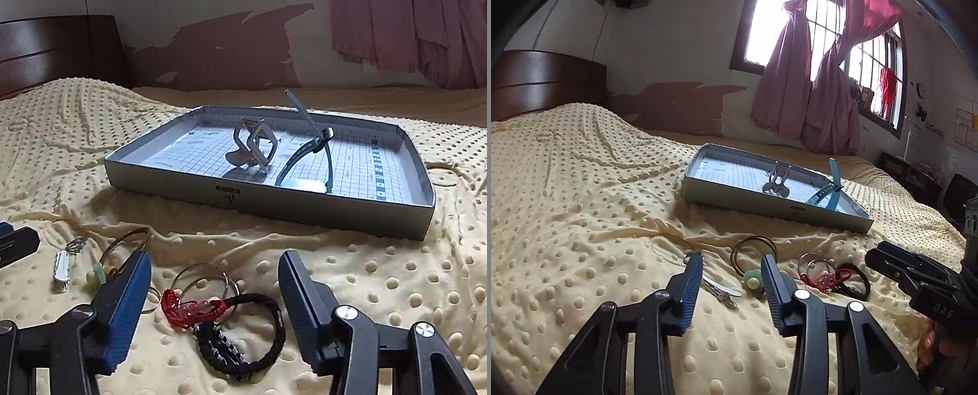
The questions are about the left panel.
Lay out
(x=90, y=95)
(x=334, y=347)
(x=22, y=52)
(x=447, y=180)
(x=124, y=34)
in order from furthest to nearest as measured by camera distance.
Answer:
(x=124, y=34), (x=22, y=52), (x=90, y=95), (x=447, y=180), (x=334, y=347)

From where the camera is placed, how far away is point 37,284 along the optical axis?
0.18 meters

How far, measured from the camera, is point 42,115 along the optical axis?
0.50m

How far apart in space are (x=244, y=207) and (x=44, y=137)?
1.535 feet

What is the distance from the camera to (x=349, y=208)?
0.690 feet

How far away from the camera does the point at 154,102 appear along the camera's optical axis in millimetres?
697

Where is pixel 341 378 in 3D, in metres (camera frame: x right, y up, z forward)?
(0.025, -0.043, 0.055)

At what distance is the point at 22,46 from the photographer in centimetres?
68.7

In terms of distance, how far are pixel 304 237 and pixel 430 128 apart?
15.92 inches

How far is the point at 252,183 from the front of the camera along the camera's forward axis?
23.4cm

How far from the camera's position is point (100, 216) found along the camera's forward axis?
10.52 inches

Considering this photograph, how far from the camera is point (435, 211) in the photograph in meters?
0.23

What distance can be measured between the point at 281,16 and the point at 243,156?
1.02 m

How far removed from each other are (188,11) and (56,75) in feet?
2.20

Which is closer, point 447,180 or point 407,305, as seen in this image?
point 407,305

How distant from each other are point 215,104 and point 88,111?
0.54 meters

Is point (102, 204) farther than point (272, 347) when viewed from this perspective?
Yes

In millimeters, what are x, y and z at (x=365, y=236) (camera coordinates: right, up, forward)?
(96, -31, 207)

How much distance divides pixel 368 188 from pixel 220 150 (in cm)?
19.8

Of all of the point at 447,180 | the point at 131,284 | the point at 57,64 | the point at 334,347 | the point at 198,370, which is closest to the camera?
the point at 334,347

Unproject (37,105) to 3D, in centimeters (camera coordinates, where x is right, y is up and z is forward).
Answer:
(-47.7, 21.4, 51.0)

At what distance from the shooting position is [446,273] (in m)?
0.15
